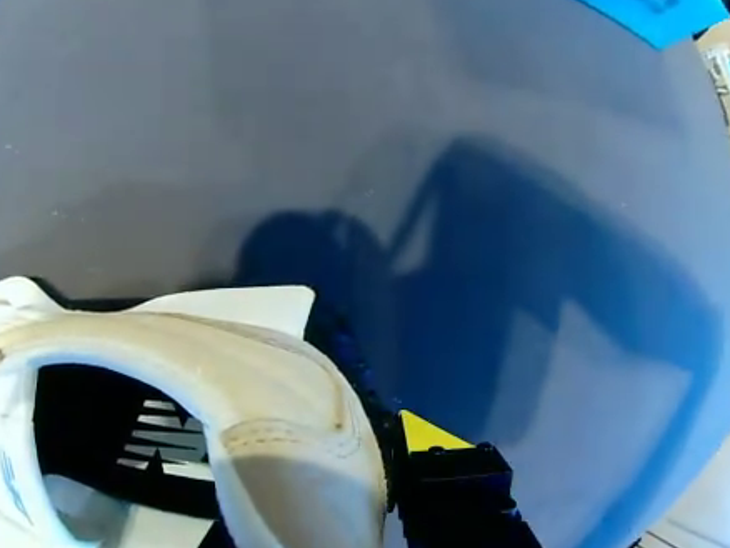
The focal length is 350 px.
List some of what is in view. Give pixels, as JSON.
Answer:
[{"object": "shoe", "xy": [150, 427]}]

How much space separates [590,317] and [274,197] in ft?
0.711

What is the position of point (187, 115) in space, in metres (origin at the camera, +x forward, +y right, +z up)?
(0.148, -0.089, 0.080)

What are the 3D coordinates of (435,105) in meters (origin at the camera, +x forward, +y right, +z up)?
(0.180, 0.040, 0.096)

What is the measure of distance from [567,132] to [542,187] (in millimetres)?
57

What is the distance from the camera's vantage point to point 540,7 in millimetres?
209

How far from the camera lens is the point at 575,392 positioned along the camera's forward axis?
0.672 ft

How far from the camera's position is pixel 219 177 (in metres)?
0.152

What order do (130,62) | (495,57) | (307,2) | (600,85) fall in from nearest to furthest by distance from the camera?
(130,62)
(307,2)
(495,57)
(600,85)

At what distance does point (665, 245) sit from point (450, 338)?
0.252m

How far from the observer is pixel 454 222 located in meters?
0.181

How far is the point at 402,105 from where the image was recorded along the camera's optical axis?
0.575ft

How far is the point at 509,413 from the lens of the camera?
19.0 cm

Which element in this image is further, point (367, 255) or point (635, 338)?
point (635, 338)

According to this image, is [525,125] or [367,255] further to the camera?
[525,125]

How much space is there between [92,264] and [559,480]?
1.094 ft

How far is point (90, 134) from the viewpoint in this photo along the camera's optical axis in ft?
0.438

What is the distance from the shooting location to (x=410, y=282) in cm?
17.5
